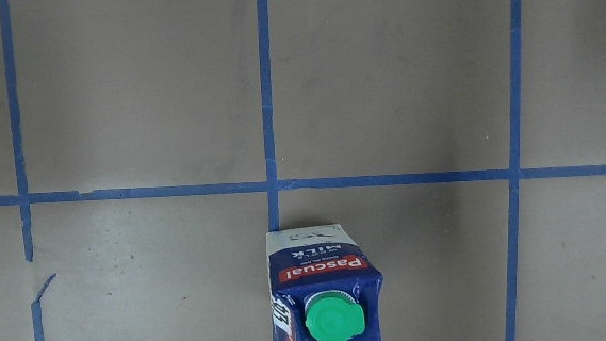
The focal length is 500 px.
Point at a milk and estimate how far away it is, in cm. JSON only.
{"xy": [328, 315], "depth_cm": 30.0}
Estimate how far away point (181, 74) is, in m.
0.471
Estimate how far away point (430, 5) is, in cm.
46.2
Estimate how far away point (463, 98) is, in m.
0.474
